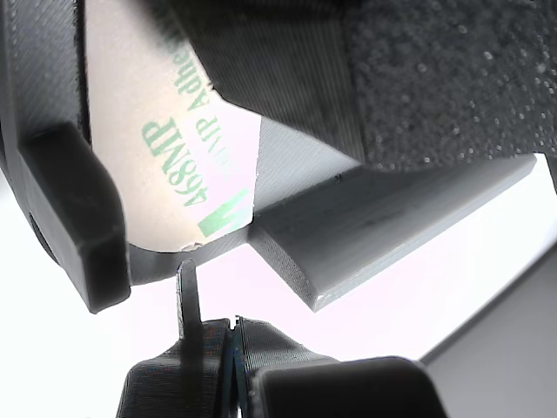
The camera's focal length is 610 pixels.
Along the camera's viewing axis, pixel <215, 223> is 0.109m out.
Between pixel <246, 128> and pixel <11, 232>, the distance is 0.071m.
A string stretched from pixel <215, 223> to pixel <202, 104> would measure 0.028m.
